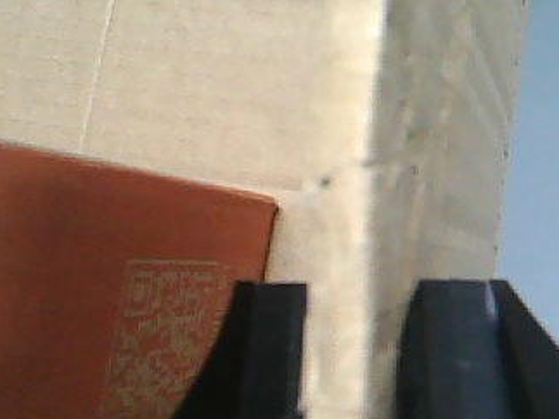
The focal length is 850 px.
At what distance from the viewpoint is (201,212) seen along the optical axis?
0.191 metres

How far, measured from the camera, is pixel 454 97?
140 mm

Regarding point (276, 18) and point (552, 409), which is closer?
point (552, 409)

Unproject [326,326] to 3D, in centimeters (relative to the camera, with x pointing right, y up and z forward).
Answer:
(0.5, -1.3, 9.7)

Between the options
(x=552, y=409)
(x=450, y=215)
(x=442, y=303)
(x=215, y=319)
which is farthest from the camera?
(x=215, y=319)

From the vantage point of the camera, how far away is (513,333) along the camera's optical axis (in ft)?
0.323

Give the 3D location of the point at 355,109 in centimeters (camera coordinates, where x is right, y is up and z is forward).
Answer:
(0.9, 1.1, 9.7)

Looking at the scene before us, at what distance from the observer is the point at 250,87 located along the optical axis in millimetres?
317

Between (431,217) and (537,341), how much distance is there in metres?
0.035

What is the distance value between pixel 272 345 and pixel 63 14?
0.838ft

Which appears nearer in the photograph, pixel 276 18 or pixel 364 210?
pixel 364 210

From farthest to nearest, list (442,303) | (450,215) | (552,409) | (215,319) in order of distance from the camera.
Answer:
(215,319) → (450,215) → (442,303) → (552,409)

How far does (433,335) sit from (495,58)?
10.6 cm

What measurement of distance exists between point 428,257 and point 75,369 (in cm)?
7.8

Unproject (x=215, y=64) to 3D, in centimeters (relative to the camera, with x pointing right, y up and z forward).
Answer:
(-2.3, 5.2, 30.7)

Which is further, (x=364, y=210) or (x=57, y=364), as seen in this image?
(x=57, y=364)

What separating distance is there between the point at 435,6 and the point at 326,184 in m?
0.037

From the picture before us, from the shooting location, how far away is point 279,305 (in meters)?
0.103

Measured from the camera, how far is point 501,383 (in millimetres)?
95

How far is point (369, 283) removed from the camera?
96 mm

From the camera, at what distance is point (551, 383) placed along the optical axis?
8.8 cm

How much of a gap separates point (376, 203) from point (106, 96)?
243mm

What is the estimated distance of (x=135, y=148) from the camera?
0.328 m
